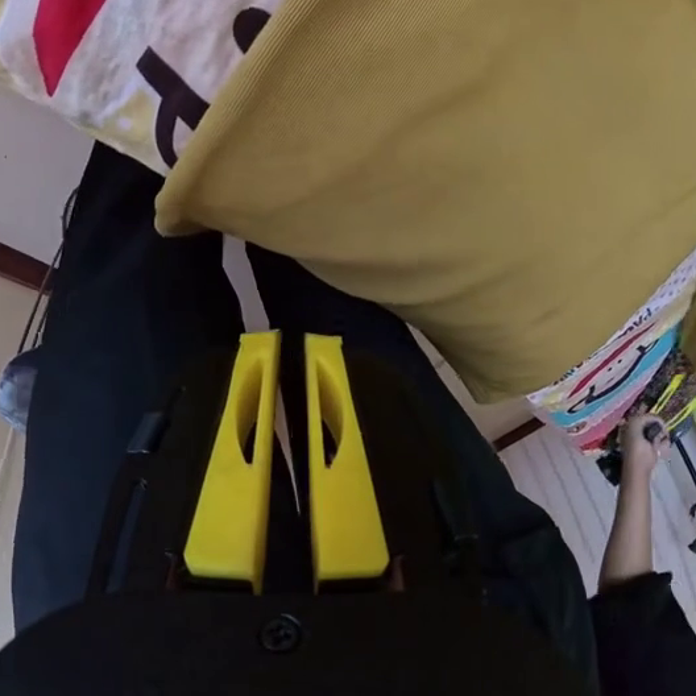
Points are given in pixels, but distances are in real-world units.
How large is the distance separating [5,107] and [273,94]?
106.9 centimetres

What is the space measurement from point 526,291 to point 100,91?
0.336 m

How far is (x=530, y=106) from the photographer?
0.184 m

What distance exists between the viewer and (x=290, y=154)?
17.5 cm

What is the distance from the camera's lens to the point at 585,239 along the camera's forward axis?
0.279 meters

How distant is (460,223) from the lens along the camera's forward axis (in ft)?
0.766

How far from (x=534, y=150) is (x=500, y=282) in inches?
4.29

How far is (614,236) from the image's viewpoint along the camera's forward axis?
288mm

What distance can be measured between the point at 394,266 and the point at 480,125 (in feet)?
0.357

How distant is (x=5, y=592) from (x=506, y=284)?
0.996m

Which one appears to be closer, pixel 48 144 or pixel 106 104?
pixel 106 104

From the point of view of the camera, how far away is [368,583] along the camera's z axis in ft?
0.206

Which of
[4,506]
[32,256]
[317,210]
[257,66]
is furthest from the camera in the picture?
[32,256]

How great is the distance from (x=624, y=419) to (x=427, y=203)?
96.7 cm

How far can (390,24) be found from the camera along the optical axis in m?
0.134

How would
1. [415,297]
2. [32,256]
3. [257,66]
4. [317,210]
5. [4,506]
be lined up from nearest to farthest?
[257,66] < [317,210] < [415,297] < [4,506] < [32,256]

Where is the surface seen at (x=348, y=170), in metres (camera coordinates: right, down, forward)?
(0.002, -0.095, 0.189)

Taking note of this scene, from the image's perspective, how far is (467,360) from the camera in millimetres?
436

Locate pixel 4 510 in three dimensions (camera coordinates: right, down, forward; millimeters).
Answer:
(-740, 367, 544)

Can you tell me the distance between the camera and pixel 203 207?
201 mm

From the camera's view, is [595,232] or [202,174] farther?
[595,232]

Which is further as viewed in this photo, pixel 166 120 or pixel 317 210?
pixel 317 210

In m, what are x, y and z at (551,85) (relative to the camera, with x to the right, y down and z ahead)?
(0.129, -0.157, 0.177)
